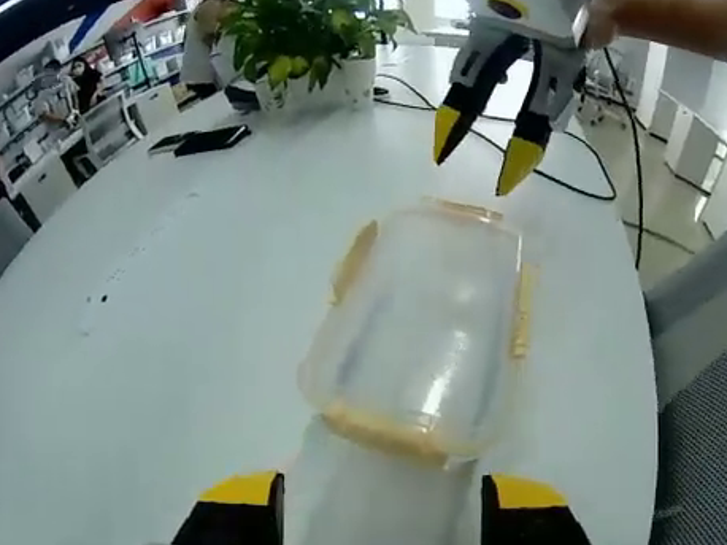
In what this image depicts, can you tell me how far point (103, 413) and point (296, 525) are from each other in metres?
0.21

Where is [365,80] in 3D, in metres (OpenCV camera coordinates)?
(-0.002, -0.399, 0.612)

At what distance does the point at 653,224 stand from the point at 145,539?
2704mm

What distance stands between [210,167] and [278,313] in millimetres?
381

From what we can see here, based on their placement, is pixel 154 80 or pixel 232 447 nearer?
pixel 232 447

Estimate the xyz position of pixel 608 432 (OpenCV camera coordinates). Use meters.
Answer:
(0.181, 0.112, 0.177)

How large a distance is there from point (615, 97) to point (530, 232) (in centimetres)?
510.2

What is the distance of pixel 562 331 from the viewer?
0.802 feet

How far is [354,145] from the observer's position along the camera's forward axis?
0.51 metres

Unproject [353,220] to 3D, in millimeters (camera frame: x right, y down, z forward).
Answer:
(-12, -57, 365)

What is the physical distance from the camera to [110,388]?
0.24 m

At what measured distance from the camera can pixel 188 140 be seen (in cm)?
63.6

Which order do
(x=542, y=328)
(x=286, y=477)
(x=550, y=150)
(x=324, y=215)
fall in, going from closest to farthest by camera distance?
(x=286, y=477), (x=542, y=328), (x=324, y=215), (x=550, y=150)

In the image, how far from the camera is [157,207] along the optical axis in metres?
0.46

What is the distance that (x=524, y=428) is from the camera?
19.2 centimetres

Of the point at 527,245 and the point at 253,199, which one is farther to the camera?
the point at 253,199

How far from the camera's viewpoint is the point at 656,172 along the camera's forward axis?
7.384 ft

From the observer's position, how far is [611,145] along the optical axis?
257.1cm

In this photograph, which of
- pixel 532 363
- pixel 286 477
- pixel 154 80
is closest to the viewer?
pixel 286 477

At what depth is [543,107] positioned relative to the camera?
18.6cm

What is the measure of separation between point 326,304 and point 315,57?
1.672 ft

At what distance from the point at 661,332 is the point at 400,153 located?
0.41m

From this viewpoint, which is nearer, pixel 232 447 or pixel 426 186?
pixel 232 447
